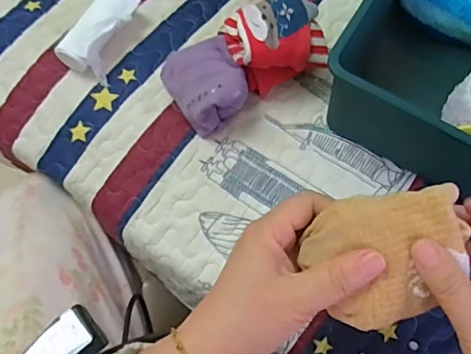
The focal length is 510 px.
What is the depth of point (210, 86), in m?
0.44
